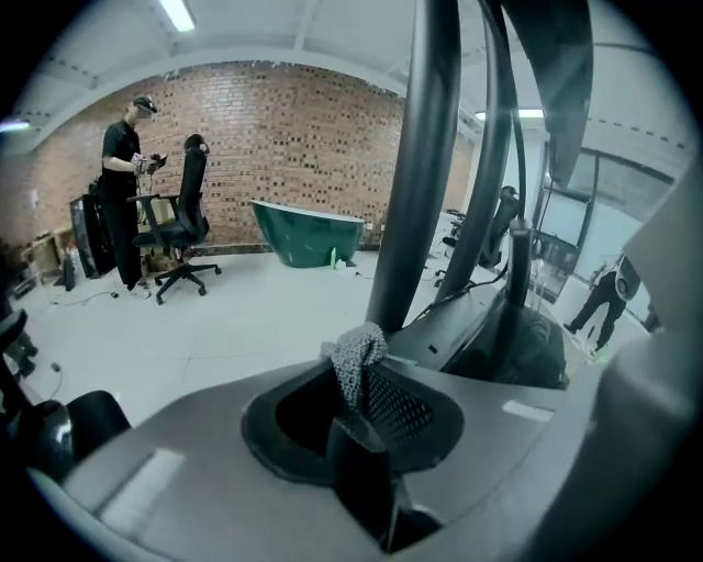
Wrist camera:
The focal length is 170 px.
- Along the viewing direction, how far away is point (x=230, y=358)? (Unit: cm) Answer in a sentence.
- Point (x=230, y=358) lies at roughly 72.3 cm from the camera.
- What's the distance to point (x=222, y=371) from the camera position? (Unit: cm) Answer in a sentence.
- From the viewpoint of this photo, point (x=222, y=371) is 64.8 cm away.
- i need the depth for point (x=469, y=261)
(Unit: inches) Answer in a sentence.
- The range from the camera to point (x=469, y=261) is 10.8 in.
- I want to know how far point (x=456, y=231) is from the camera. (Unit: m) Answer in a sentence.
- Seen from the camera, point (x=456, y=231) lies at a depth of 1.577 m.
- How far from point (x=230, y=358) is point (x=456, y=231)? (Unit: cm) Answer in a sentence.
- Measured in 3D, the distance from point (x=456, y=231) to point (x=230, y=358) is 218.1 cm.
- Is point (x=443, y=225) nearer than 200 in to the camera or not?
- yes
